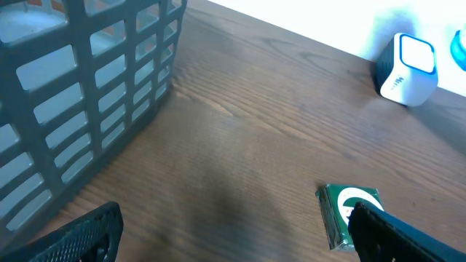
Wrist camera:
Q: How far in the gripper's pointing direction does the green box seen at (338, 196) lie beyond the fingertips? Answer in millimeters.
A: Around 121 mm.
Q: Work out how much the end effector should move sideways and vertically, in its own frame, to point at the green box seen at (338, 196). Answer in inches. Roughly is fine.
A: Right: 4 in, then down: 4 in.
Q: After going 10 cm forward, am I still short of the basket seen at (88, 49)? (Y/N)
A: N.
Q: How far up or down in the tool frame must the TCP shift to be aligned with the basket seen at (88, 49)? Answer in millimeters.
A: Up: 57 mm.
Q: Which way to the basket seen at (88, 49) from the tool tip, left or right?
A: Left.
